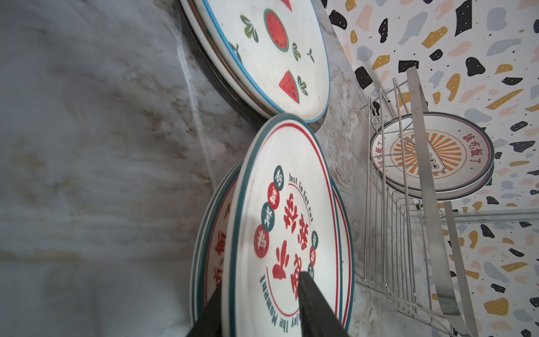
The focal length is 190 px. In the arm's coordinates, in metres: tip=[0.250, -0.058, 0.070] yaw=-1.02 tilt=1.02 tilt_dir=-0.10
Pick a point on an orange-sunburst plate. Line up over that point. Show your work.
Orange-sunburst plate: pixel (467, 163)
Spot straight below the gripper: (261, 280)
Error right in the picture ≈ 0.373 m
Error up in the picture ≈ 0.124 m
Picture right, in the arm's axes = (cos(yaw), sin(yaw)) = (cos(-1.02), sin(-1.02)) = (0.523, -0.852)
Picture up, in the arm's axes = (-sin(yaw), cos(yaw)) = (0.852, 0.523)
Move = error right × picture right + error up × picture up = 0.373 × (0.523, -0.852) + 0.124 × (0.852, 0.523) = (0.301, -0.253) m
Goal = tip + move = (0.250, -0.058) + (0.301, -0.253) = (0.551, -0.311) m
Length of the move = √(0.301² + (-0.253)²) = 0.393 m
Lined up before moving (within 0.02 m)? 0.393 ≥ 0.02, so no
